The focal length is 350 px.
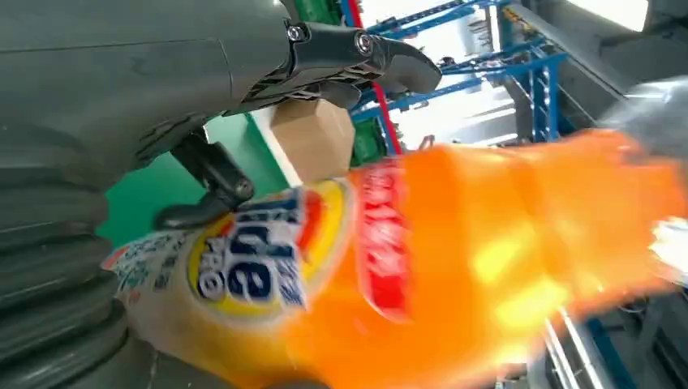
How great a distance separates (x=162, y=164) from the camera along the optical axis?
0.451 m

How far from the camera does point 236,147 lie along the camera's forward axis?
633 millimetres
